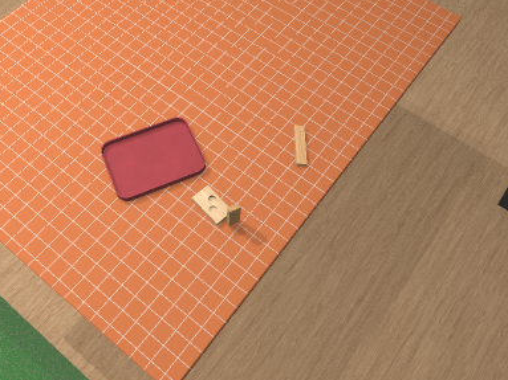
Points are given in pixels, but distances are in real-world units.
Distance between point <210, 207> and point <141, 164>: 18.4 cm
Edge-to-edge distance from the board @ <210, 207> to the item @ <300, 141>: 17.8 cm
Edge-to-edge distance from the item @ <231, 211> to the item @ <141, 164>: 12.4 cm
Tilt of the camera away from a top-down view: 26°
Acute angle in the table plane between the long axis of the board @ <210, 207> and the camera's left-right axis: 46°
